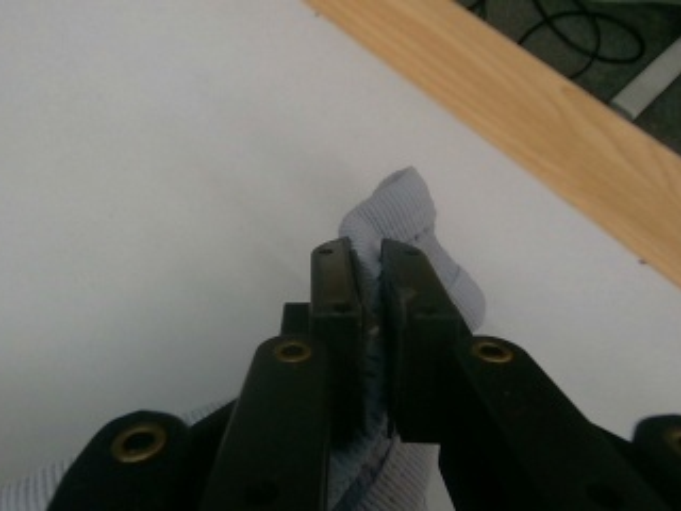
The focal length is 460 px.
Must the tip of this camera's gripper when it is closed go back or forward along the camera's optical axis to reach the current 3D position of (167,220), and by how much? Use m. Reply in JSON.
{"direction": "forward", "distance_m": 0.072}

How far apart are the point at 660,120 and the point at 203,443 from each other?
4.766ft

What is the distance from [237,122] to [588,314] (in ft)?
0.567

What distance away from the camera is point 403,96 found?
232mm

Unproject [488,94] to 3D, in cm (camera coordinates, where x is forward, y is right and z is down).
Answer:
(26.8, 8.4, -9.2)

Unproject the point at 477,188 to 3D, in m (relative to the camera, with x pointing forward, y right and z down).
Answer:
(0.214, 0.062, -0.031)

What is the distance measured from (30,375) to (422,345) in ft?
0.473

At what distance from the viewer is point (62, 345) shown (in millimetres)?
158

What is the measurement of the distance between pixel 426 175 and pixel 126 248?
13.2 cm

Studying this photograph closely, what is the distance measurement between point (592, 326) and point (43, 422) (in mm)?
207

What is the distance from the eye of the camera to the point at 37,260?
0.170 metres

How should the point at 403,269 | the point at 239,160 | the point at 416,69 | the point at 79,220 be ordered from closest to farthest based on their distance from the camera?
the point at 403,269 → the point at 79,220 → the point at 239,160 → the point at 416,69

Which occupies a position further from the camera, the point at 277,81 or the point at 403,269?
the point at 277,81

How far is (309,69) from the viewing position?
0.759 ft

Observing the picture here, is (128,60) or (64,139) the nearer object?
(64,139)

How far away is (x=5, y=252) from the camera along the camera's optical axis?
6.66 inches

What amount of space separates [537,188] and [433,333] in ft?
0.550

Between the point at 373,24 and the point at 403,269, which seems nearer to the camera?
the point at 403,269

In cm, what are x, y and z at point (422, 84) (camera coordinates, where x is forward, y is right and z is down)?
(26.4, 4.6, -9.7)

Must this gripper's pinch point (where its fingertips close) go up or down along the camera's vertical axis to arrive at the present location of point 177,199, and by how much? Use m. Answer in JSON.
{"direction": "up", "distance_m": 0.030}

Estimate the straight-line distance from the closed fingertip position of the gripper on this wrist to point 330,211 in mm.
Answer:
89

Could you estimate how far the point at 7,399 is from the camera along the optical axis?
14.8 centimetres

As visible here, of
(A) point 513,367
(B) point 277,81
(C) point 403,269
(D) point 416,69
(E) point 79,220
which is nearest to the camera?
(A) point 513,367

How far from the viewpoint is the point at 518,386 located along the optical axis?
64 mm

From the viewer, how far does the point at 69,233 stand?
0.176 m

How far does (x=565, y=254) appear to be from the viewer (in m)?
0.205

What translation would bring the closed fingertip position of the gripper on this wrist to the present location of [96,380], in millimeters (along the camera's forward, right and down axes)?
(43, -87, 37)
